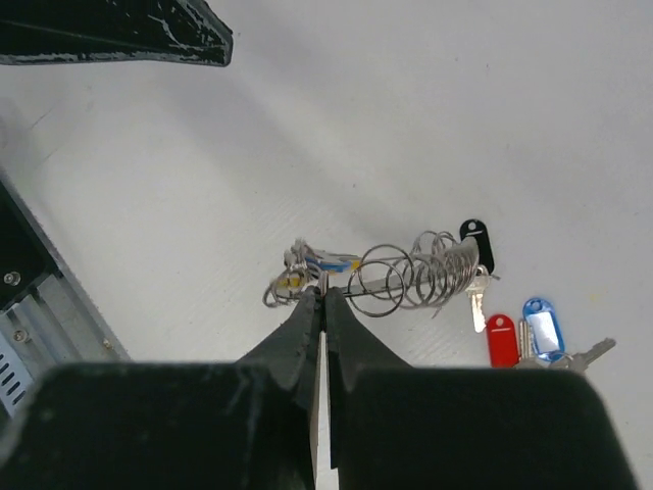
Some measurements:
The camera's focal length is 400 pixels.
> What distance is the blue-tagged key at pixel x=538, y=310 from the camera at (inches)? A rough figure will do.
12
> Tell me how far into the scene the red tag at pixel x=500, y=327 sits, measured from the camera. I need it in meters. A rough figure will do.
0.31
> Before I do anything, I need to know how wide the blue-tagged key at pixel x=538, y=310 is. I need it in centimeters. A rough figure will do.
2
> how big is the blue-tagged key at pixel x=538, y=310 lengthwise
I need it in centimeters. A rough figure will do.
5
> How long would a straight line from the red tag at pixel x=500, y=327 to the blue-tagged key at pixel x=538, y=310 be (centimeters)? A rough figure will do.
3
